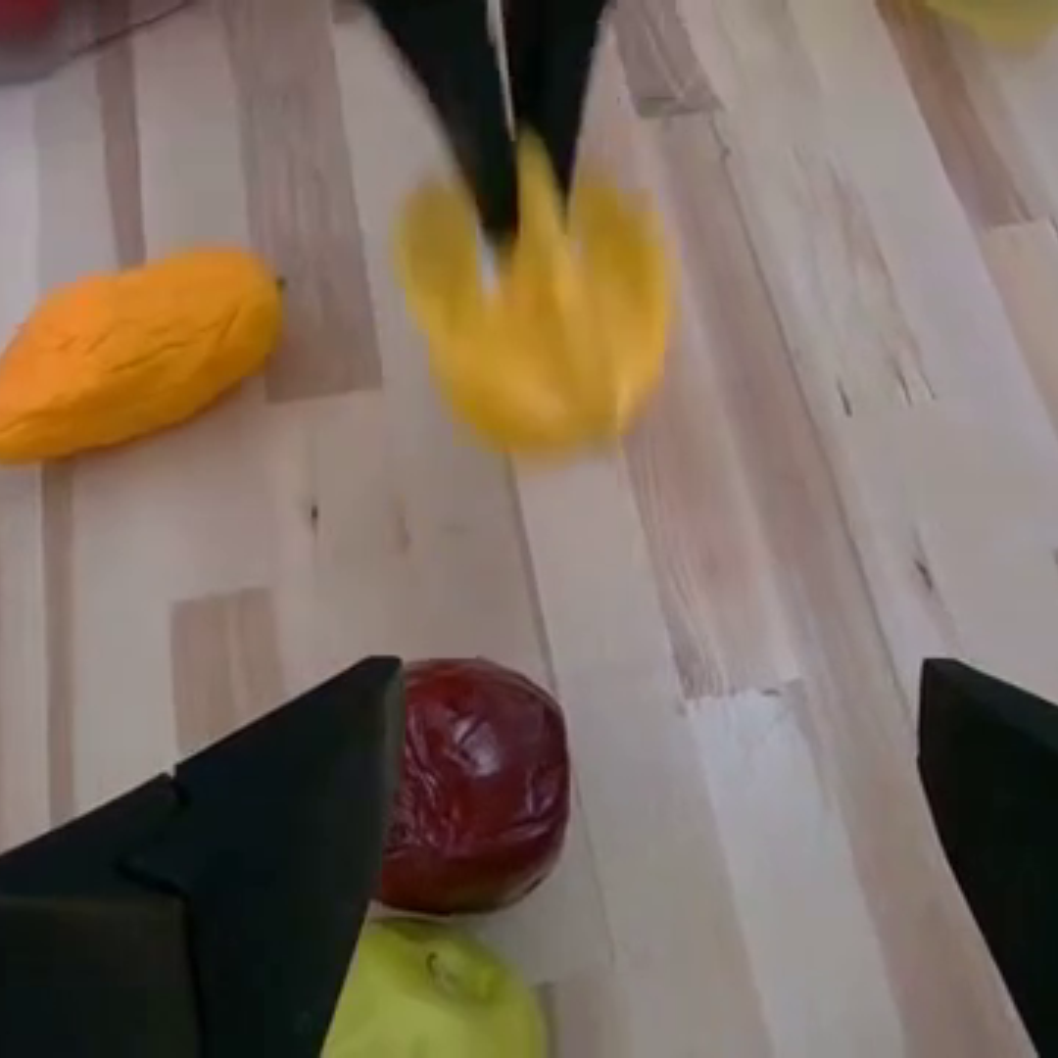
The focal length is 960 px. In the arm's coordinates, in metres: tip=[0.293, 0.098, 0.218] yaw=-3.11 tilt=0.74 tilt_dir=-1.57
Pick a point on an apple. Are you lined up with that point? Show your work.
Apple: pixel (436, 1000)
Where the gripper would land if it went straight down: (585, 845)
Offset right in the picture ≈ -0.041 m
Offset up in the picture ≈ -0.044 m
Picture right, in the arm's axes = (cos(yaw), sin(yaw)) = (cos(-3.11), sin(-3.11)) = (-1.000, -0.032)
Picture up, in the arm's axes = (-sin(yaw), cos(yaw)) = (0.032, -1.000)
Move = offset right × picture right + offset up × picture up = -0.041 × (-1.000, -0.032) + (-0.044) × (0.032, -1.000) = (0.040, 0.045) m
New position = tip + move = (0.293, 0.098) + (0.040, 0.045) = (0.333, 0.143) m
Length of the move = √(0.040² + 0.045²) = 0.060 m
Lined up (within 0.02 m)? 0.060 ≥ 0.02, so no
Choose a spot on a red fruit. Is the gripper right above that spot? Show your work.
Red fruit: pixel (483, 797)
Where the gripper would land if it went straight down: (585, 845)
Offset right in the picture ≈ -0.031 m
Offset up in the picture ≈ 0.008 m
Picture right, in the arm's axes = (cos(yaw), sin(yaw)) = (cos(-3.11), sin(-3.11)) = (-1.000, -0.032)
Picture up, in the arm's axes = (-sin(yaw), cos(yaw)) = (0.032, -1.000)
Move = offset right × picture right + offset up × picture up = -0.031 × (-1.000, -0.032) + 0.008 × (0.032, -1.000) = (0.031, -0.007) m
New position = tip + move = (0.293, 0.098) + (0.031, -0.007) = (0.324, 0.091) m
Length of the move = √(0.031² + (-0.007)²) = 0.032 m
Lined up (within 0.02 m)? 0.032 ≥ 0.02, so no
